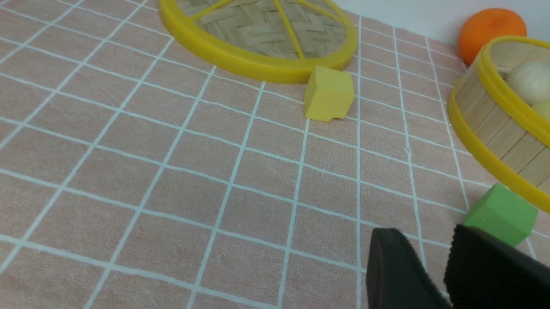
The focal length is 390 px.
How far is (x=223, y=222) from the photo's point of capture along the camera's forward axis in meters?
0.262

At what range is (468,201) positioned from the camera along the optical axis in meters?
0.349

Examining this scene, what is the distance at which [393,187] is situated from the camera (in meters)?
0.335

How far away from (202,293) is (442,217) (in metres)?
0.210

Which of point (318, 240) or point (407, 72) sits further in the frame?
point (407, 72)

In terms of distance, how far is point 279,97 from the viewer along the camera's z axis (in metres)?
0.378

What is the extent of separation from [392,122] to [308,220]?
0.567 ft

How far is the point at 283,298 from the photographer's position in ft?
0.779

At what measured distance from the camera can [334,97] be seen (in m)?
0.349

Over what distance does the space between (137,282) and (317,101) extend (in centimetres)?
21.4

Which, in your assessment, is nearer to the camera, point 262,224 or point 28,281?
point 28,281

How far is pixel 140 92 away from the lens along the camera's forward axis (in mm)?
327

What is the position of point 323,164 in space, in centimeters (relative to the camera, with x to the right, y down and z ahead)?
(3.9, 0.4, 33.0)

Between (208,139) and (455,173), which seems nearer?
(208,139)

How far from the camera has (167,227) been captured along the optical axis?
0.809 ft

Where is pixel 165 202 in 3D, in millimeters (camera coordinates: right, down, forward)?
(-75, 29, 259)

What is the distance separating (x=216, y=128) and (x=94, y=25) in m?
0.169

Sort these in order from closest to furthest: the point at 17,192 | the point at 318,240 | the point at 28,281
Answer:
the point at 28,281
the point at 17,192
the point at 318,240

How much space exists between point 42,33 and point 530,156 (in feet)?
1.478

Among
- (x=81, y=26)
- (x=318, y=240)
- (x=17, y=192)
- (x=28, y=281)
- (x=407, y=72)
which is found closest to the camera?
(x=28, y=281)

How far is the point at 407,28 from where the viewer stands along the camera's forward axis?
21.99 inches

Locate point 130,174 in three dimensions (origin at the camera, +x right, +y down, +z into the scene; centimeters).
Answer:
(-10.1, 1.1, 26.6)

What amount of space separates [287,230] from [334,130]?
0.428ft
